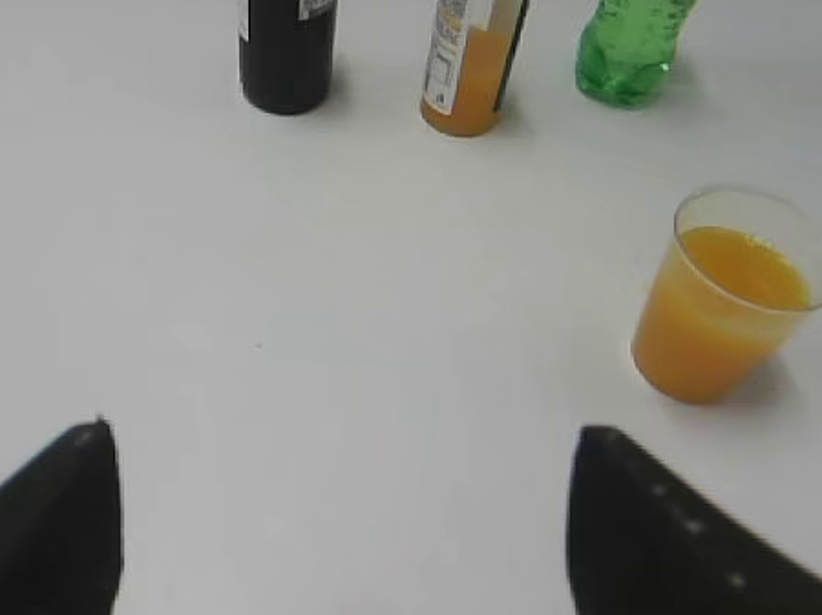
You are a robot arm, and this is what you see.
Do you know how wide the NFC orange juice located at 727,298 is? Measure in millimetres. Format: JSON
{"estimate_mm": 57}
How long would the NFC orange juice located at 727,298 be if I held it up to a ruler? Measure in millimetres. Format: JSON
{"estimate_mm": 84}
Compute the depth of the NFC orange juice located at 727,298 in camera coordinates. Measure in millimetres. Format: JSON
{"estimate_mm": 381}
